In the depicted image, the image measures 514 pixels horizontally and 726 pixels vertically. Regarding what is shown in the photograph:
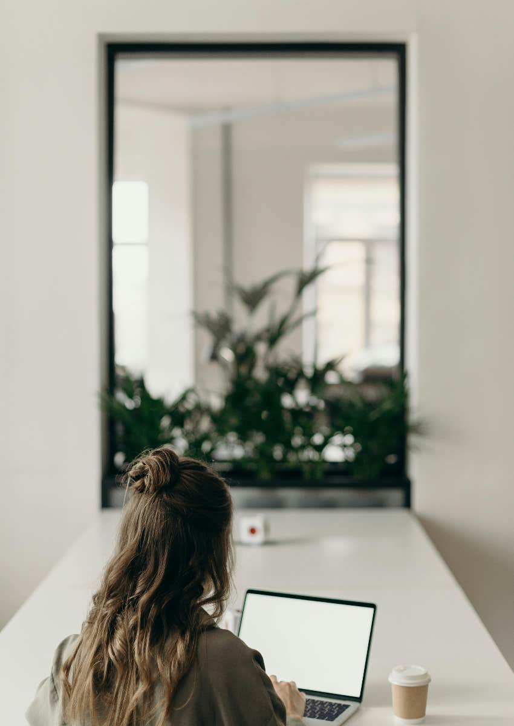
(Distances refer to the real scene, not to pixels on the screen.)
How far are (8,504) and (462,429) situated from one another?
5.47 feet

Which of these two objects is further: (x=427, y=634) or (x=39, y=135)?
(x=39, y=135)

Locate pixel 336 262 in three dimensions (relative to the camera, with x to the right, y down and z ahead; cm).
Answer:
(31, -39, 335)

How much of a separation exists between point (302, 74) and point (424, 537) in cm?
178

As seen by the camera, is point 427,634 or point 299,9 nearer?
point 427,634

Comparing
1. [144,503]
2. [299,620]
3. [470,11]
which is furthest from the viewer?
[470,11]

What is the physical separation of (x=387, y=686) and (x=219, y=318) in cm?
193

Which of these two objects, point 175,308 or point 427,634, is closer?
point 427,634

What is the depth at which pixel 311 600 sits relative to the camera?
164 centimetres

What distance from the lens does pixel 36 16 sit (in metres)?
3.06

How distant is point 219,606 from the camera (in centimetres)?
126

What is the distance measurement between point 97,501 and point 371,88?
1863 millimetres

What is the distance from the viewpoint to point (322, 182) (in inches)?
138

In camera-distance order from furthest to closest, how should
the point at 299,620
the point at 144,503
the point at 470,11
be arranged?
the point at 470,11 > the point at 299,620 > the point at 144,503

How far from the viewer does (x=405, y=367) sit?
10.6 feet

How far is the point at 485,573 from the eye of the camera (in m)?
3.12

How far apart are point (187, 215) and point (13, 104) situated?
2.47 feet

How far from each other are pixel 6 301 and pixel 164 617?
2153mm

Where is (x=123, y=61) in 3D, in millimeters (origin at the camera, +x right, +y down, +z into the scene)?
(-504, -1135, 3244)

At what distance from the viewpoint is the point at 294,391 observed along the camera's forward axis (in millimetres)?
3162

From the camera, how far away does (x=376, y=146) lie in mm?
3336

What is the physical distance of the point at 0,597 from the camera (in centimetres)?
319

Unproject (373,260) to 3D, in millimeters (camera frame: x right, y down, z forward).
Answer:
(450, -396, 3326)
